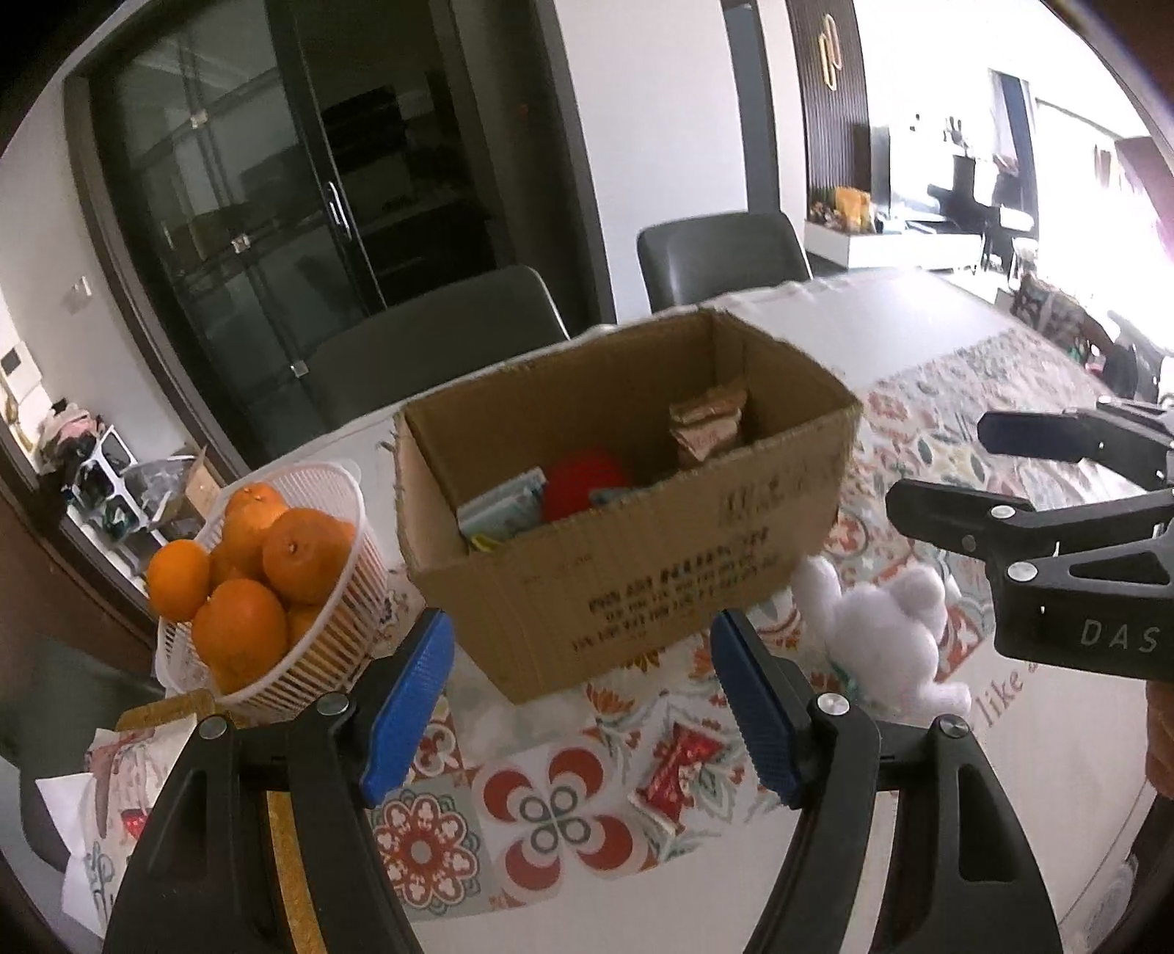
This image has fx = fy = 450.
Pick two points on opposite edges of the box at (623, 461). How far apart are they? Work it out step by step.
Physical size ≈ 20.0 cm
Edge pixels: (580, 343), (687, 634)
Size in pixels = √((687 - 580)² + (634 - 343)²) = 310 px
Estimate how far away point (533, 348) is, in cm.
60.7
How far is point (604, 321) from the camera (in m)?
1.48
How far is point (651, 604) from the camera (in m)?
0.23
